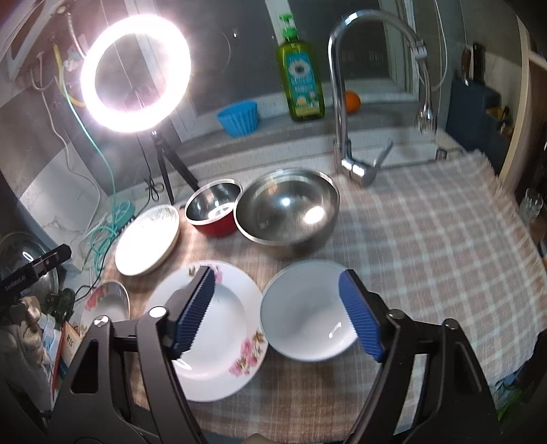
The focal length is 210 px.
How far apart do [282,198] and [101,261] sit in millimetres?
535

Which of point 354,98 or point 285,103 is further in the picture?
point 285,103

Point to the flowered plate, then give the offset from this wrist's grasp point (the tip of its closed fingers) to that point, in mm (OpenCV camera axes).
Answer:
[222, 327], offset (-69, 109, 112)

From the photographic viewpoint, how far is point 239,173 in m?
0.549

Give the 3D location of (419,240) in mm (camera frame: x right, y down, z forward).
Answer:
(222, 38, 267)

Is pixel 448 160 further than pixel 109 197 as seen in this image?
No

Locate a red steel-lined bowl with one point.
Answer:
(214, 211)

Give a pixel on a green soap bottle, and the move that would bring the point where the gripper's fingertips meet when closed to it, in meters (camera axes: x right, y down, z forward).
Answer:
(302, 79), offset (0.062, -0.347, 0.274)

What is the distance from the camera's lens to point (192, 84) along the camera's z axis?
0.490m

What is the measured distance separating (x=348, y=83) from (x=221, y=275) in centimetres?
62.8

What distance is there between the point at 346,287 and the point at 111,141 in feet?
2.262

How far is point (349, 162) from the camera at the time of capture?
36.5cm

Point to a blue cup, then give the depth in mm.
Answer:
(239,118), 465 mm

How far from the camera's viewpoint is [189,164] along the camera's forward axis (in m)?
0.544

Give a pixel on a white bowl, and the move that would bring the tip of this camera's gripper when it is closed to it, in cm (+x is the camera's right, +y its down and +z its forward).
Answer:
(304, 314), offset (3.5, 8.3, 10.5)

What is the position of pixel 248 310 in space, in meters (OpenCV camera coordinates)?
(-0.033, 0.119, 0.244)

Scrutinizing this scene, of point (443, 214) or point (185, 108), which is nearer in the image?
point (443, 214)

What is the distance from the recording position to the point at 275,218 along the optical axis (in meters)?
0.320

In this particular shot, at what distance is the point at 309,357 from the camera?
165 mm

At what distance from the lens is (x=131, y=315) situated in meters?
0.284

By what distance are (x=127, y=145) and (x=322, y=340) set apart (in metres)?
0.657

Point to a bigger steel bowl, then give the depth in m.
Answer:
(287, 211), 0.329 m

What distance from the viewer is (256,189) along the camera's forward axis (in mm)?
329
